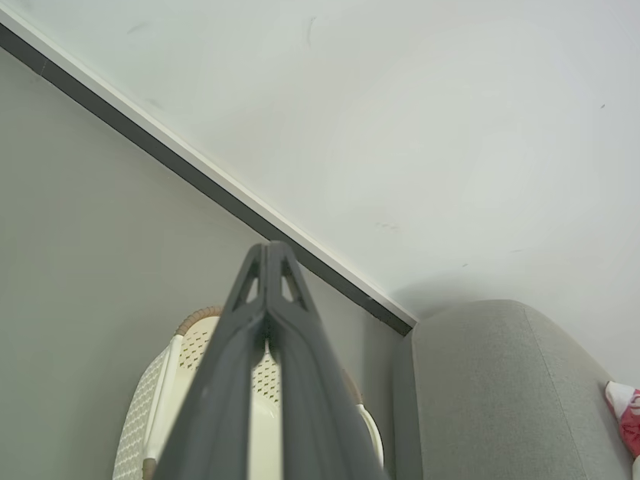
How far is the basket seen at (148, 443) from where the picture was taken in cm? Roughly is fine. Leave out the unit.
30

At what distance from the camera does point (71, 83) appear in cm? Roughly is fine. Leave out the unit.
57

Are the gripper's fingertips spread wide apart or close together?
Close together

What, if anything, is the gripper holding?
The gripper isn't holding anything.

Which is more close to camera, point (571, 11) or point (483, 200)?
point (571, 11)

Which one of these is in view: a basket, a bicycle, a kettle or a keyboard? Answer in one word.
Basket

